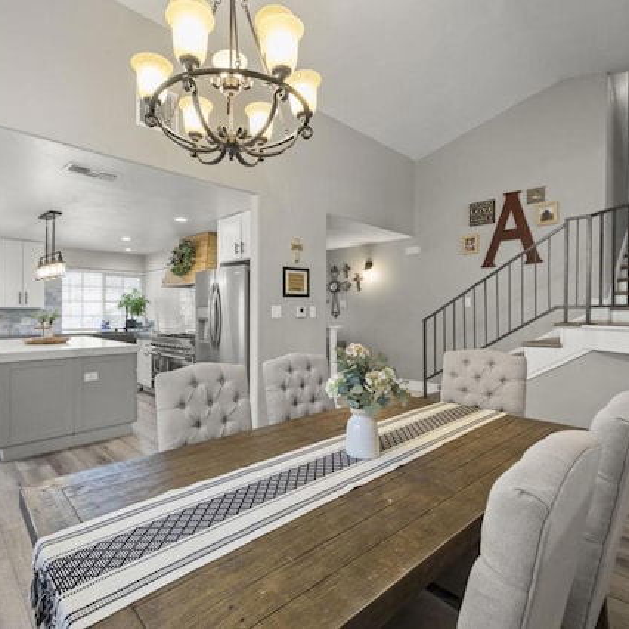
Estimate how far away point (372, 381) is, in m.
1.50
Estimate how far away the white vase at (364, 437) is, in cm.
150.9
